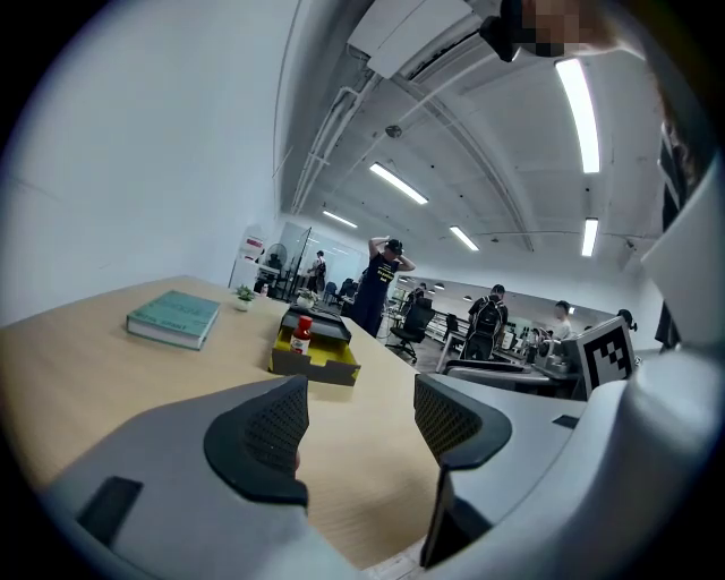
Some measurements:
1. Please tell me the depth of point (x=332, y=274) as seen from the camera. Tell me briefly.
The distance between the lens and point (x=332, y=274) is 5.68 meters.
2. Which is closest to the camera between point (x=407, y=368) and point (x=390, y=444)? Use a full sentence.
Between point (x=407, y=368) and point (x=390, y=444), the lens is nearest to point (x=390, y=444).
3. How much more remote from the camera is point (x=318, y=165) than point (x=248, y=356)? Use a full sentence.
Along the depth axis, point (x=318, y=165) lies beyond point (x=248, y=356) by 2.31 meters.
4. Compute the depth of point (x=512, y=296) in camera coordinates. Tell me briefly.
The camera sees point (x=512, y=296) at a depth of 4.62 meters.
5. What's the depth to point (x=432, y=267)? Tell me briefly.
Point (x=432, y=267) has a depth from the camera of 5.61 meters.
